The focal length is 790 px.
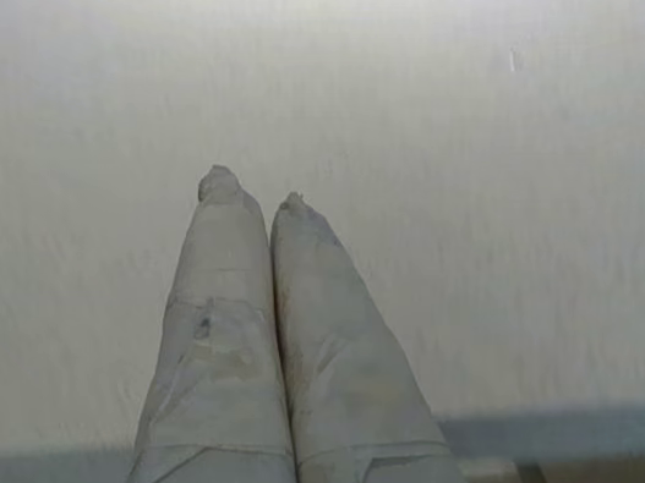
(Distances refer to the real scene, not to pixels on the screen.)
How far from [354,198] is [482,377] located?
0.139 metres

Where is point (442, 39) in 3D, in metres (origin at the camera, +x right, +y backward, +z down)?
(0.086, -0.618, -0.150)

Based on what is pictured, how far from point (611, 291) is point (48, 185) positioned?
31.7 cm

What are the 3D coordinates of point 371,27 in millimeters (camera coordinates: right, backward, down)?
(35, -634, -166)

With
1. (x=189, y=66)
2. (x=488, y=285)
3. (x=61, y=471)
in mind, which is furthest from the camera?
(x=189, y=66)

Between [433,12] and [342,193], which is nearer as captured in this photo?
[342,193]

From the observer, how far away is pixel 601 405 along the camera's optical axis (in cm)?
36.8

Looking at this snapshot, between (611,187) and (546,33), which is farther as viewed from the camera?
(546,33)

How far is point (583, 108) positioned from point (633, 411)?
0.242m

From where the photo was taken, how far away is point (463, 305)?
0.404m

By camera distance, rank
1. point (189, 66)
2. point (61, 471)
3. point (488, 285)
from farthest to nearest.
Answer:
point (189, 66), point (488, 285), point (61, 471)

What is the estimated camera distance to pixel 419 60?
59.4cm

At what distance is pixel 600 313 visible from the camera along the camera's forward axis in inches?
16.05

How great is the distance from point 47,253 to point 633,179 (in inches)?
13.34

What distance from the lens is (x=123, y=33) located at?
24.27 inches

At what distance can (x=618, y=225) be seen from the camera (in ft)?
1.506

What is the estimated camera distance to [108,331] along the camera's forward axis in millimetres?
375

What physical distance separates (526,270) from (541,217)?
47 millimetres

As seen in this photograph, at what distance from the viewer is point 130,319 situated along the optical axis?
15.03 inches

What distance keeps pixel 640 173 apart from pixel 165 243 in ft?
0.926

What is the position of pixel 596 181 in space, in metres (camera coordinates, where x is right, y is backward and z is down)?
(0.156, -0.489, -0.034)

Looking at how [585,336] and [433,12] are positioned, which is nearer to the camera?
[585,336]

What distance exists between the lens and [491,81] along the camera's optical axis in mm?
574
